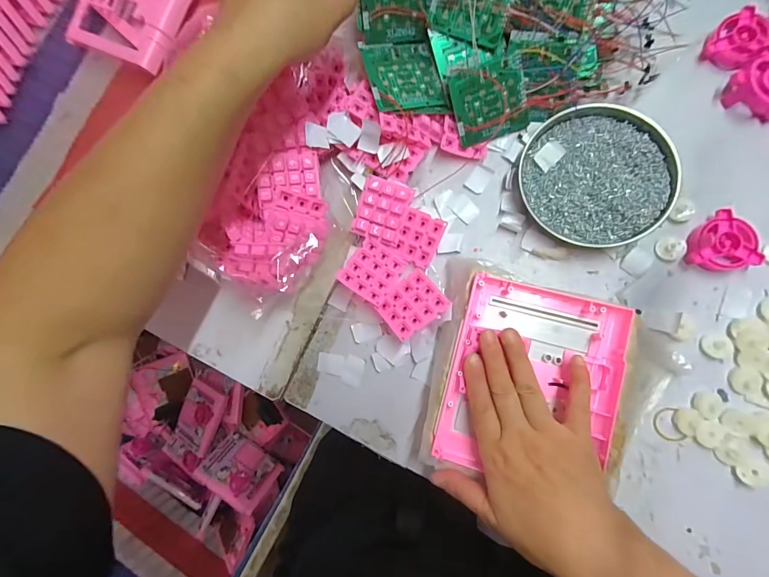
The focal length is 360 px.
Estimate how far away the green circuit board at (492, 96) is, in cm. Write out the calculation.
Opposite edges: (480, 65), (499, 137)
Actual span: about 7.3 cm
Span in pixels = sqrt((499 - 480)^2 + (137 - 65)^2) = 74 px
Depth = focal length * actual span / span in pixels = 360 * 7.3 / 74 = 35.5 cm
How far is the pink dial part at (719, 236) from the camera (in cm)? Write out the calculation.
Opposite edges: (683, 258), (764, 258)
Actual span: about 7.2 cm
Span in pixels = 764 - 683 = 81 px
Depth = focal length * actual span / span in pixels = 360 * 7.2 / 81 = 32.0 cm
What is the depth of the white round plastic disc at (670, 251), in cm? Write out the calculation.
Opposite edges: (653, 249), (686, 249)
Actual span: about 3.0 cm
Span in pixels = 686 - 653 = 33 px
Depth = focal length * actual span / span in pixels = 360 * 3.0 / 33 = 32.7 cm
